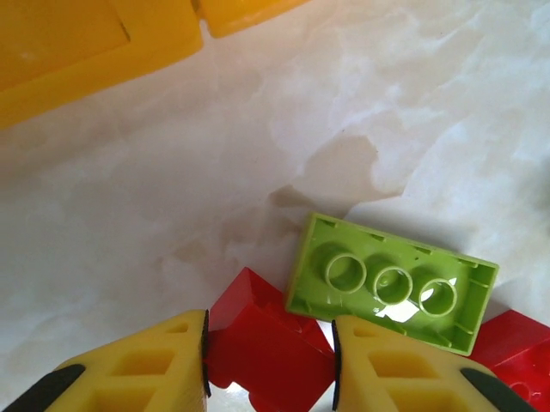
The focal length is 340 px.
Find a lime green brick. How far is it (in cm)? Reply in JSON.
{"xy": [426, 292], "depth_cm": 11.5}
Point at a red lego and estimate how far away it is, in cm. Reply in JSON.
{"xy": [276, 352], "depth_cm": 8.2}
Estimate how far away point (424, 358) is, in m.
0.067
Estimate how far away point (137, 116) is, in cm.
10.7
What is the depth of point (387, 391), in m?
0.056
